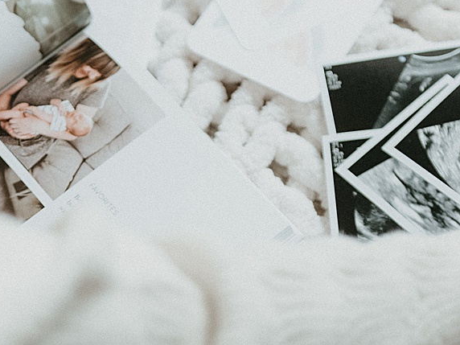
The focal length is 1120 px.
farther of the surface at [321, 340] and the surface at [33, 174]	surface at [33, 174]
range the white card at [285, 52] to the surface at [33, 174] (cm)	12.6
range to the surface at [193, 55] (cm)	50.4
the surface at [193, 55] to the surface at [321, 340] dist (cm)	23.6
the white card at [285, 52] range from camera (cm)	49.8
depth at the surface at [93, 108] (cm)	48.6
